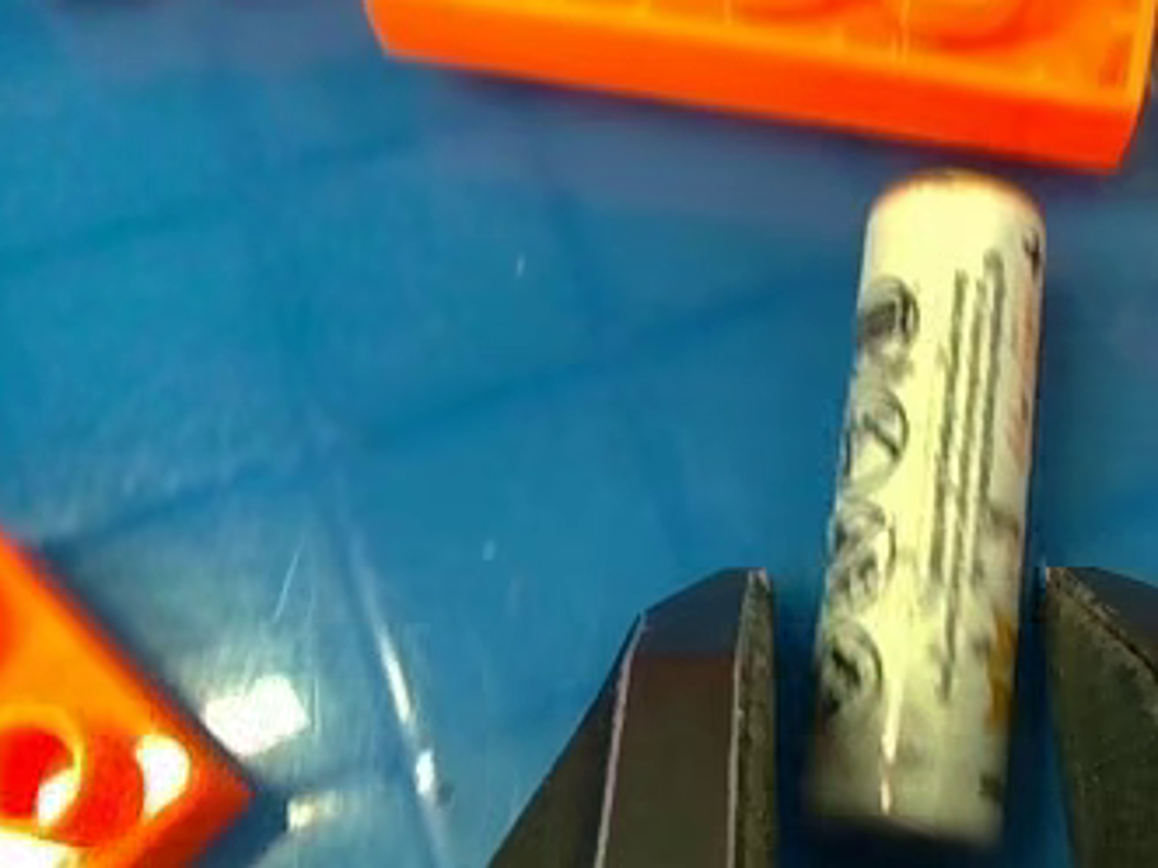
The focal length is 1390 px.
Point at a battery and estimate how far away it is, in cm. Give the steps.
Location: (928, 495)
Opposite edges: (832, 498), (1028, 514)
Size in pixels = sqrt((1028 - 832)^2 + (514 - 498)^2) = 197 px
Real size: about 1.5 cm
Depth = focal length * real size / size in pixels = 1390 * 1.5 / 197 = 10.6 cm
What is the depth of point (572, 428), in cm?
11.4
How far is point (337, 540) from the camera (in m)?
0.112
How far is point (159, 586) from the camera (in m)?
0.111
